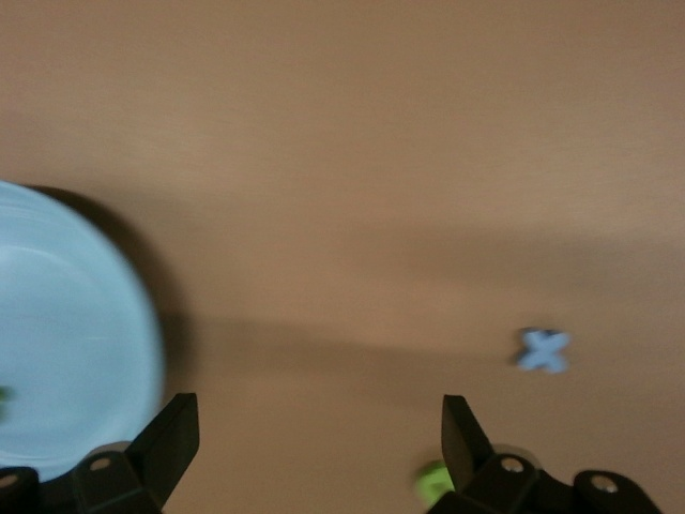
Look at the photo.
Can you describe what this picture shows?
A black gripper is over a plain brown surface with a light blue round dish on the left, a small blue X-shaped piece on the right, and a bright green object partly hidden by the gripper.

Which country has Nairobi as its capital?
Kenya

What depth does the camera see the spot at (405, 387) at? Round it.
about 0.25 metres

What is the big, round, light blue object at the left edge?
A plate or shallow bowl

distance camera the point located at (431, 479)
Round it.
about 0.25 metres

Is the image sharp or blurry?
Somewhat blurry

What's the camera's distance to the spot at (178, 137)? Round it.
about 0.24 metres

